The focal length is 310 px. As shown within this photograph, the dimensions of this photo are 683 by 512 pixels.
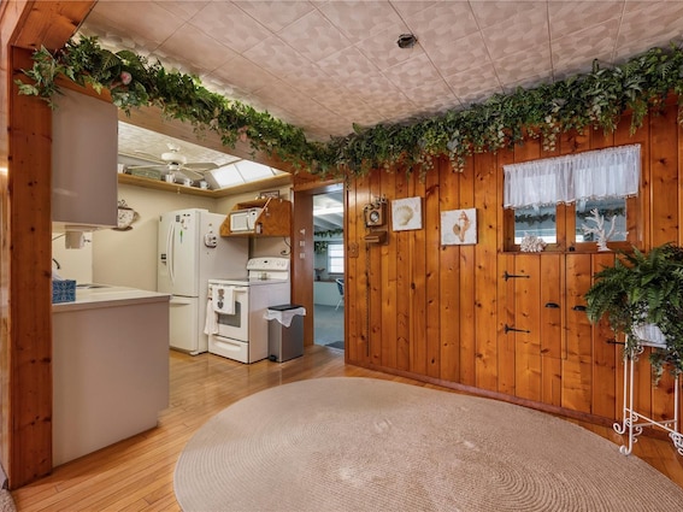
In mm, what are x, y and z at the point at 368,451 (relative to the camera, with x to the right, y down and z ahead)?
(177, 1253, 1988)

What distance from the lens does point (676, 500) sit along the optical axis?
1501 millimetres

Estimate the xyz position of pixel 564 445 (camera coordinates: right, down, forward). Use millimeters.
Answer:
(1499, 1268, 1998)

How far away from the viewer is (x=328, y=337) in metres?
5.21

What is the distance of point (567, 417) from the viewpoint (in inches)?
94.3

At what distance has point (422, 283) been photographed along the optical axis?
3245mm

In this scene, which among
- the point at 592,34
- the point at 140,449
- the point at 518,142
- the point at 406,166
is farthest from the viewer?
the point at 406,166

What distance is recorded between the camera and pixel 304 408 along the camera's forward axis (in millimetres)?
2598

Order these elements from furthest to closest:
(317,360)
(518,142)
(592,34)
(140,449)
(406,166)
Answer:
(317,360), (406,166), (518,142), (140,449), (592,34)

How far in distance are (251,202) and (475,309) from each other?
10.8 feet

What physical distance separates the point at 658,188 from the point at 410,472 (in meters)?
2.55

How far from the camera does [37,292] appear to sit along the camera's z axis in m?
1.85

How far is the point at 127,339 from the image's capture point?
7.35 feet

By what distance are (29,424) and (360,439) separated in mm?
1907

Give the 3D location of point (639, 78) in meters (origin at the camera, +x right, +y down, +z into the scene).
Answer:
(1.91, -1.13, 1.88)

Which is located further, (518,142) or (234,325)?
(234,325)

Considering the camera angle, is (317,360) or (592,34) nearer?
(592,34)

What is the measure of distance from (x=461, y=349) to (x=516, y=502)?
152 centimetres

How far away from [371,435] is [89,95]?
9.60 ft

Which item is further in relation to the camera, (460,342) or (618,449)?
(460,342)

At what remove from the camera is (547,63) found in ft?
6.79

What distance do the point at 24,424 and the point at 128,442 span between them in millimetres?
606

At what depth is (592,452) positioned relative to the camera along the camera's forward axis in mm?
1912
